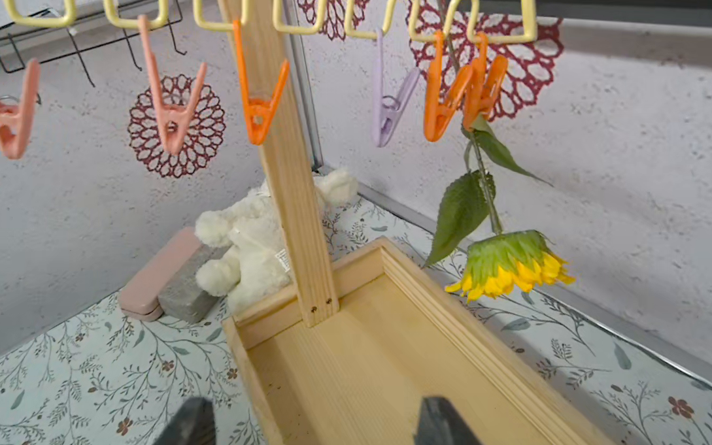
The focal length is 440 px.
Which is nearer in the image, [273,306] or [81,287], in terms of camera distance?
[273,306]

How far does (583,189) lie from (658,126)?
0.105 m

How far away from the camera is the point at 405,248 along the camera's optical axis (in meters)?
0.674

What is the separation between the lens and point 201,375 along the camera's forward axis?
53.6 centimetres

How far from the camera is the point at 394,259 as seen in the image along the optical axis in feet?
1.913

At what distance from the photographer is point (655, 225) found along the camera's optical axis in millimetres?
486

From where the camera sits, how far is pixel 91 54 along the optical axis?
1.907 feet

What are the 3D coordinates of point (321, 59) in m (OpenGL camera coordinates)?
(-0.065, 0.277, -0.763)

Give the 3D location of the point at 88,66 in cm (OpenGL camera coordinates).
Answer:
(-39.1, 21.3, -58.6)

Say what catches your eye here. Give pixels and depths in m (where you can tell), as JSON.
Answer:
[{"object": "lilac clothespin", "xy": [393, 110]}, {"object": "orange clothespin", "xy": [435, 109], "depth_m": 0.325}]

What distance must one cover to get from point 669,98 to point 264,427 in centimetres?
46.2

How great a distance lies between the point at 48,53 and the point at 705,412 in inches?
32.57

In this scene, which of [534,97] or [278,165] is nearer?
[278,165]

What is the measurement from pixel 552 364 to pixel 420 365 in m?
0.138

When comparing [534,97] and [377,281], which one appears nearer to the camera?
[534,97]

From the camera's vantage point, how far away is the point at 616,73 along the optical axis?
17.17 inches

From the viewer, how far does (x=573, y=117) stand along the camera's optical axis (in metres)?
0.489

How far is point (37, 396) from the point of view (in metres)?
0.538
